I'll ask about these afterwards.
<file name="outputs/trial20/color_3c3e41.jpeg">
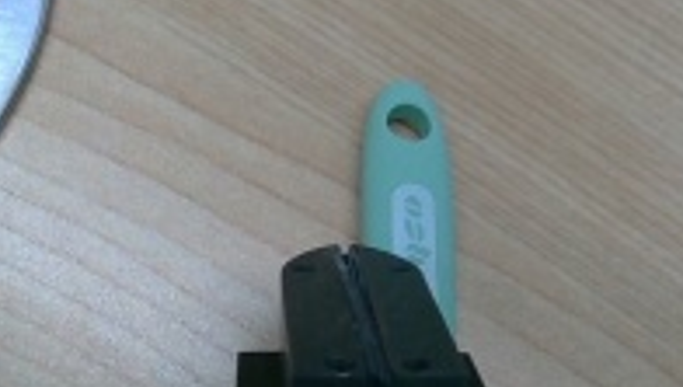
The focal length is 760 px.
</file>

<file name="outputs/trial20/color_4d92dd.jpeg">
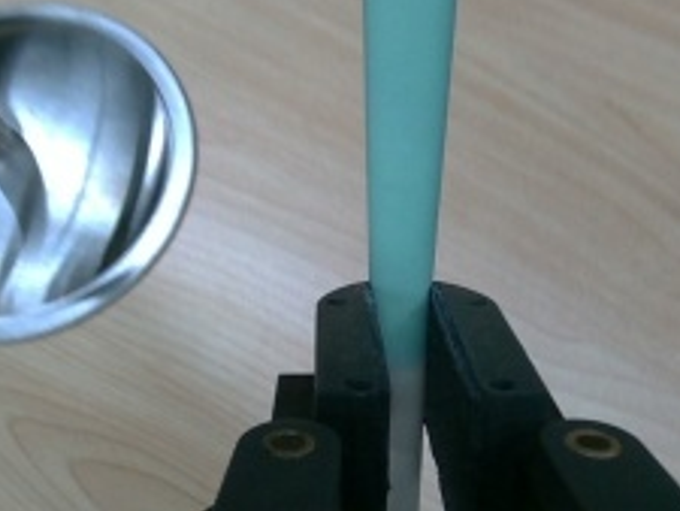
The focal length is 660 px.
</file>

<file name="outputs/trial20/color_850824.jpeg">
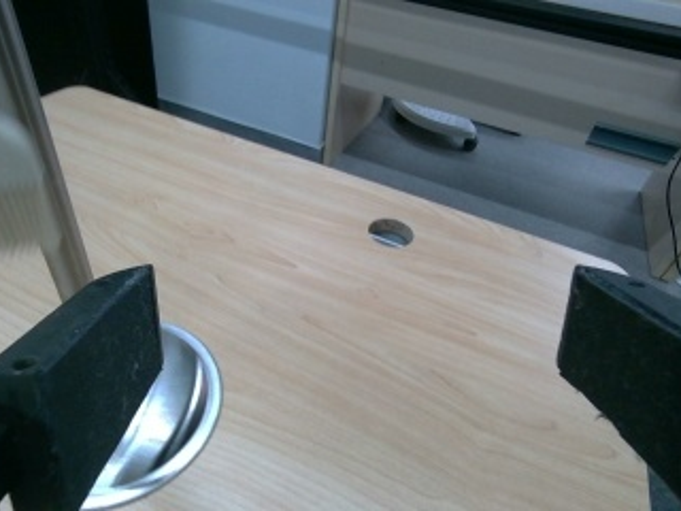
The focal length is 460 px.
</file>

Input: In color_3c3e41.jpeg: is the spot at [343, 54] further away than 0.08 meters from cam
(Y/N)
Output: Y
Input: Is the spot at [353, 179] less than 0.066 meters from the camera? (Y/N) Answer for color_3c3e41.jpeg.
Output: N
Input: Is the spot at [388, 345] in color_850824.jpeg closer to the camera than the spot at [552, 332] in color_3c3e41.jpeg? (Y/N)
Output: N
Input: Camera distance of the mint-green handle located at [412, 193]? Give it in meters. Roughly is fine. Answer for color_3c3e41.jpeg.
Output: 0.13 meters
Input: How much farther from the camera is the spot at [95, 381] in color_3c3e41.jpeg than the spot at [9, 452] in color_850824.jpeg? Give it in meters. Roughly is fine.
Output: 0.05 meters
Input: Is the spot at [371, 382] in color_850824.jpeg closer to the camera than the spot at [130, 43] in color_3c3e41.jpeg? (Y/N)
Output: N
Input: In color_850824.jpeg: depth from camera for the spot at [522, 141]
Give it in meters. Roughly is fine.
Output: 2.11 meters
